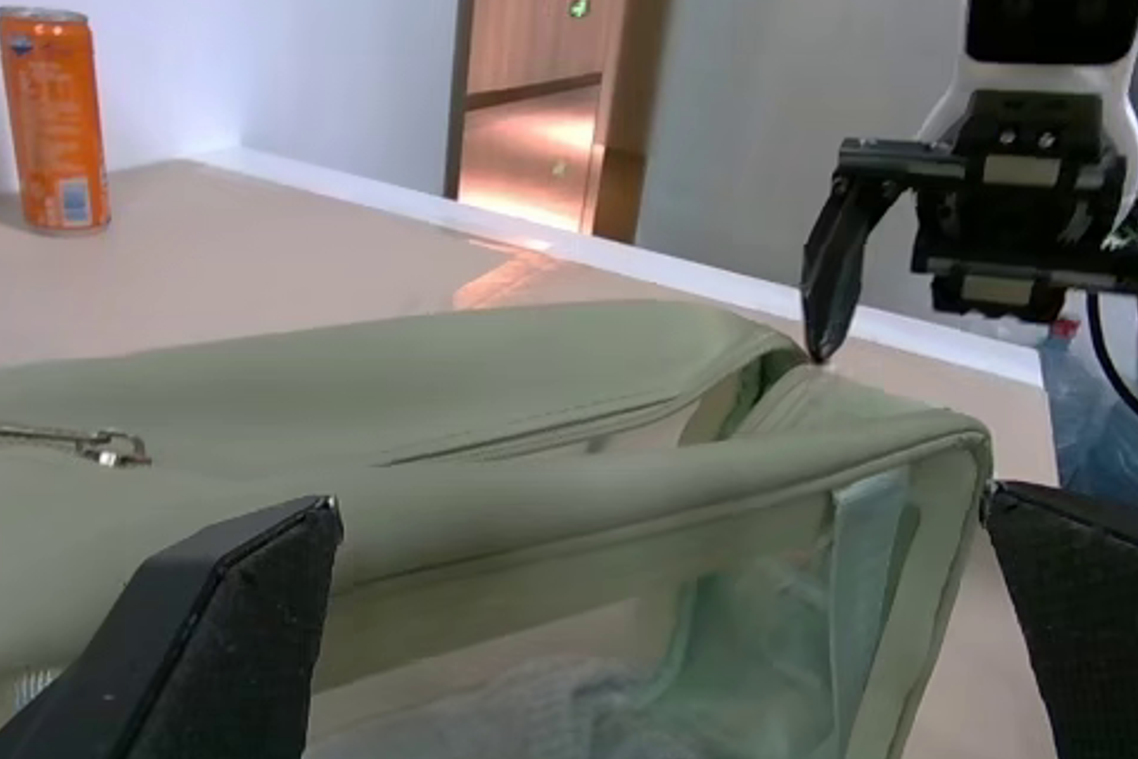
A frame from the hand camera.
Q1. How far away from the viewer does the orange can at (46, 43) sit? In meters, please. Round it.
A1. Roughly 0.60 meters from the viewpoint.

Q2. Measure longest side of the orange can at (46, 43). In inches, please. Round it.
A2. 6 inches, roughly.

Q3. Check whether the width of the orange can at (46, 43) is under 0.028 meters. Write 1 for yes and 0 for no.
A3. 0

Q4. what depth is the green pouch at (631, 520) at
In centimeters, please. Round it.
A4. 17 centimeters, roughly.

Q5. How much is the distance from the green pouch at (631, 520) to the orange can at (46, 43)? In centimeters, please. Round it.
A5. About 63 centimeters apart.

